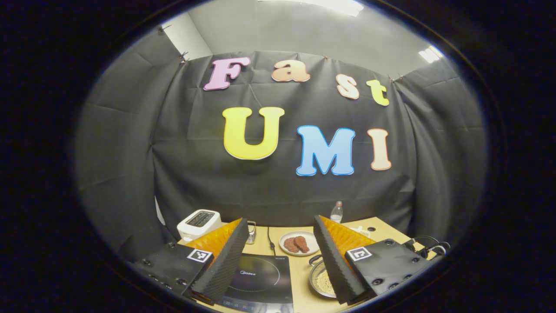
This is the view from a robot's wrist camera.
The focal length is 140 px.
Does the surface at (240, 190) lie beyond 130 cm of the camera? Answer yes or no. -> no
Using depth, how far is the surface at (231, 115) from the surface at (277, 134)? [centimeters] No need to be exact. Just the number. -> 30
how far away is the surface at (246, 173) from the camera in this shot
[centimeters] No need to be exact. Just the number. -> 74
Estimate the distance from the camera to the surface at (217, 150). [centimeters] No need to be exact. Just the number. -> 73
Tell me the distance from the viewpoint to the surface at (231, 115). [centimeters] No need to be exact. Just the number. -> 73
